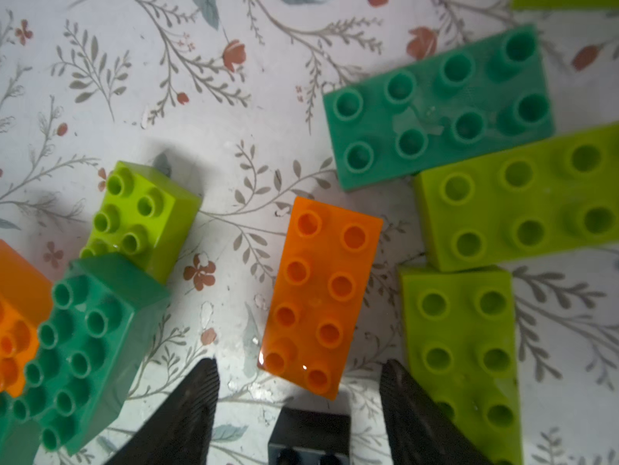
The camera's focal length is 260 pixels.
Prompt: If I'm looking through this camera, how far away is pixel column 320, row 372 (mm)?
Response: 95 mm.

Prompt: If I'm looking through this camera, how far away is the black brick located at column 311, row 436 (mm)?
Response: 105 mm.

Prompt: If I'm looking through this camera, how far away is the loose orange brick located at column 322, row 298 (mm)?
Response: 92 mm.

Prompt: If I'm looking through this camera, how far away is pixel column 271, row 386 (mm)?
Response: 121 mm.

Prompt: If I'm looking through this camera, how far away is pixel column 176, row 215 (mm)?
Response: 108 mm.

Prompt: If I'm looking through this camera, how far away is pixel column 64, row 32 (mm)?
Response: 130 mm.

